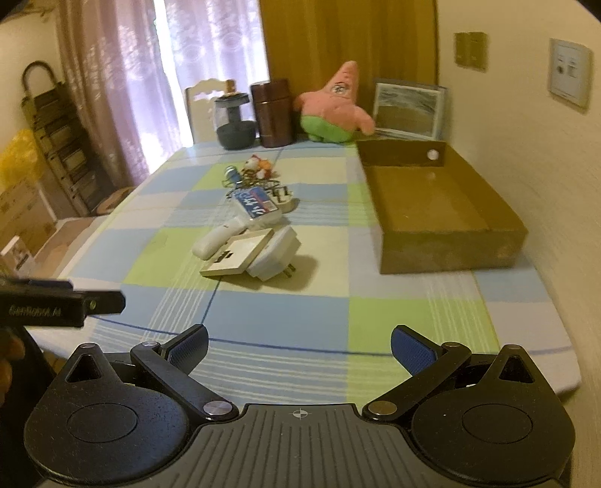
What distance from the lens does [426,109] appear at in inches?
24.31

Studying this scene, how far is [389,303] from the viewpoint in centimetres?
31.3

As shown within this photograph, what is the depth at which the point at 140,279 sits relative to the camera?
39.4cm

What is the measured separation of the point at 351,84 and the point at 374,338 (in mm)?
666

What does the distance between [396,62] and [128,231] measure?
82.0 centimetres

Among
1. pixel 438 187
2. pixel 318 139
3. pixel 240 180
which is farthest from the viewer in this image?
pixel 318 139

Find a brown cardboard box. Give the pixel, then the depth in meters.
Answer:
(443, 259), 0.323 meters

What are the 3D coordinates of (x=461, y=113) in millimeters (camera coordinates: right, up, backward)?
(398, 357, -536)

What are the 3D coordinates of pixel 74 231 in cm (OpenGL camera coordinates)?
(-118.2, 14.9, -113.8)

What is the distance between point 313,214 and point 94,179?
7.742ft

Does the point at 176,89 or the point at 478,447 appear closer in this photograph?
the point at 478,447

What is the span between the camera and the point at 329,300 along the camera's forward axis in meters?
0.328

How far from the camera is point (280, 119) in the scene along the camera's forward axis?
70.7 centimetres

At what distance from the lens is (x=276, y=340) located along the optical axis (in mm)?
295

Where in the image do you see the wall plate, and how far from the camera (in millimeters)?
(240, 255), 369 millimeters

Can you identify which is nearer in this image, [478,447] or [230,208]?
[478,447]

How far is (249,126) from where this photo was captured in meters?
0.755

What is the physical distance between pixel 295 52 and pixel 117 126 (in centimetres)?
169.4

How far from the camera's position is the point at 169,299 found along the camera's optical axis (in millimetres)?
356
